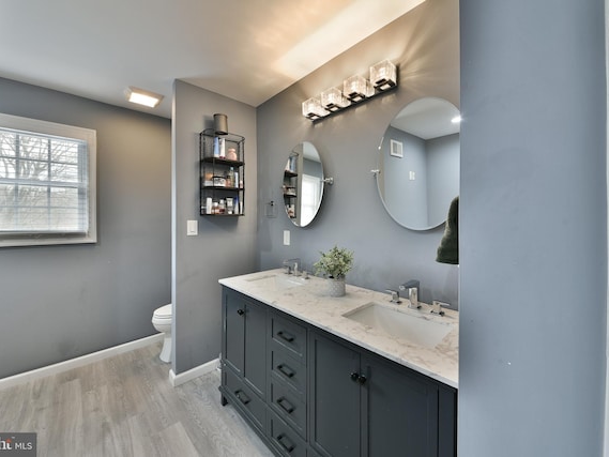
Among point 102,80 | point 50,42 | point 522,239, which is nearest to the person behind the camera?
point 522,239

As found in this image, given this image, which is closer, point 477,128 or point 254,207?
point 477,128

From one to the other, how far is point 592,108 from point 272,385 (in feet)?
5.22

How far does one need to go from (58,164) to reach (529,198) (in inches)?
123

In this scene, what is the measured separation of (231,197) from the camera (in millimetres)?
2409

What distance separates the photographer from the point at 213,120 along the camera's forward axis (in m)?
2.27

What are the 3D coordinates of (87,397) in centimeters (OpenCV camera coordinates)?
(-162, 126, 191)

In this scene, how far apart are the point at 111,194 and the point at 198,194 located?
3.28 feet

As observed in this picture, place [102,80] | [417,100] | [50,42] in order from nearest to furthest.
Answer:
1. [417,100]
2. [50,42]
3. [102,80]

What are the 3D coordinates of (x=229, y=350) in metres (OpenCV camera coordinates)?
(-0.53, 0.86, 1.80)

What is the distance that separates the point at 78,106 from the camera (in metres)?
2.32

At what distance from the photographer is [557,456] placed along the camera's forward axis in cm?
41

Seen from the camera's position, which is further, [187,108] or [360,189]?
[187,108]

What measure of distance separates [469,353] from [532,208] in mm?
294

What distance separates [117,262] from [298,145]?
213cm

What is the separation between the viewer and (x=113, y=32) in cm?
158

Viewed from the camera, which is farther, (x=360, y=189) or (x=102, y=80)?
(x=102, y=80)

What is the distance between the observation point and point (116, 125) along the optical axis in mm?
2505

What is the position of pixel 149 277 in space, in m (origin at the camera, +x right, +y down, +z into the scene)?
(-1.67, 0.53, 2.75)

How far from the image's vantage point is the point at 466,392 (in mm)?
505

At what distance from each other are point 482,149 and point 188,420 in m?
2.18

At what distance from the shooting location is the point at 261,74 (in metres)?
2.03

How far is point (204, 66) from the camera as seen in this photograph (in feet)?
6.34
